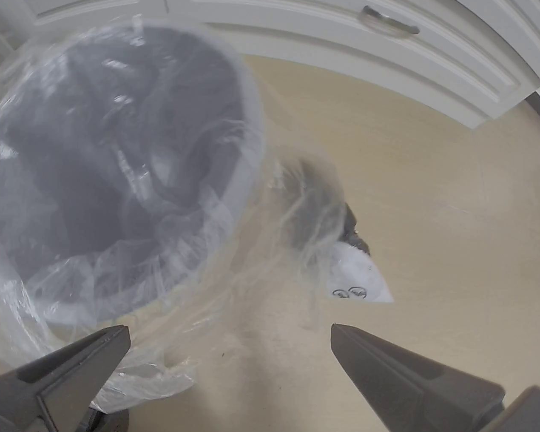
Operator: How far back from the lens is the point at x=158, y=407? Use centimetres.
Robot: Depth: 25 centimetres.
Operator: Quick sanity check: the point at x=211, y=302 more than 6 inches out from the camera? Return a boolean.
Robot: True
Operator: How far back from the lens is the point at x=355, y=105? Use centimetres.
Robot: It's about 43 centimetres away.
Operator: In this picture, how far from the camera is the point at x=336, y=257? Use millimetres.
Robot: 287 millimetres from the camera.
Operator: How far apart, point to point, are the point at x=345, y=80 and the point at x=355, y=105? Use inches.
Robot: Best guess: 3 inches.
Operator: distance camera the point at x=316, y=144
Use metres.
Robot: Somewhere near 0.40 metres.
